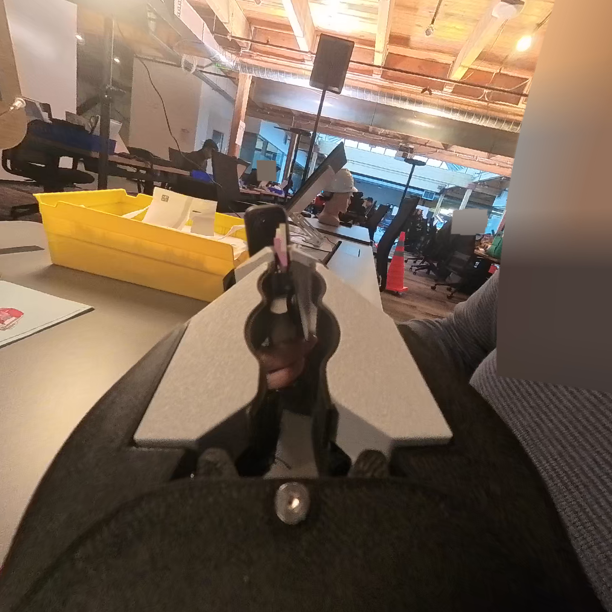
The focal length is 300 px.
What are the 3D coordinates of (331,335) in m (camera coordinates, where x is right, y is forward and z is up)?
(0.008, 0.103, -0.010)

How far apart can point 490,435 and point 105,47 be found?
3.456ft

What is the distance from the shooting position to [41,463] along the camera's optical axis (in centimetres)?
18.1

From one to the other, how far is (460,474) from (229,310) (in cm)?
7.5

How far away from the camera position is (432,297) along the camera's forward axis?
158.17 inches

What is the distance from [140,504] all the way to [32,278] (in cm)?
48.5

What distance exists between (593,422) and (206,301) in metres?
0.434

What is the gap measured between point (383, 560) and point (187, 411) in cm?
4.6

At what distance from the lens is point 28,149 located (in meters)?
2.317

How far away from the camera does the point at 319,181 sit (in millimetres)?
1087

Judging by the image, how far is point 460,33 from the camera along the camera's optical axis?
4.179 meters

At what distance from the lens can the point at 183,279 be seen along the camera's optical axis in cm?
44.9

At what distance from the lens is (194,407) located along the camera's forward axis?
0.070 metres

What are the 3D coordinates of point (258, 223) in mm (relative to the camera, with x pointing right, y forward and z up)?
(-49, 305, 84)

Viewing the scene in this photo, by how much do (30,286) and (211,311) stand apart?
41.4cm

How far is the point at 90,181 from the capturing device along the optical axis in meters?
2.622

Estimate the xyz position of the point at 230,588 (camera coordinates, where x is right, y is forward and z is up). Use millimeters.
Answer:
(-10, 42, -39)

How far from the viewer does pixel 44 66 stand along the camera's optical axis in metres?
3.952
